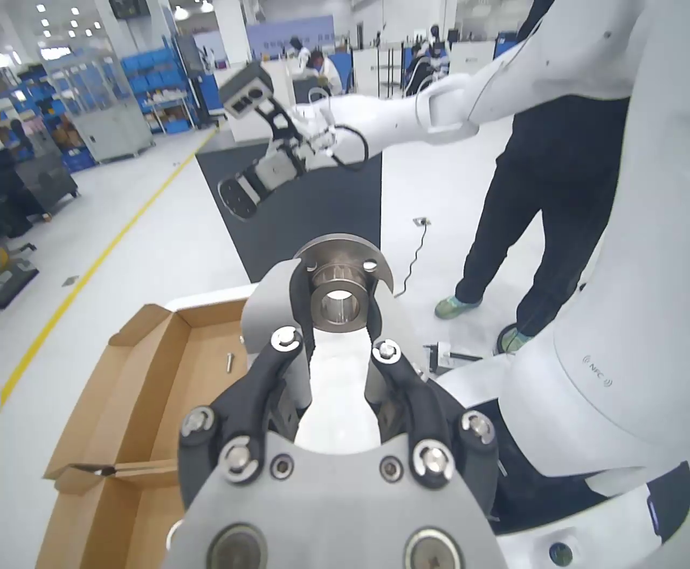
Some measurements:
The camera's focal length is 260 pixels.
### Relative to the camera, is the point at (125, 49) farther off than the metal flanged hub @ (345, 245)? (yes/no)
Yes

### What's the depth to the point at (345, 153)?
Approx. 17.3 inches

### distance from camera to the point at (590, 420)?
Approx. 11.1 inches

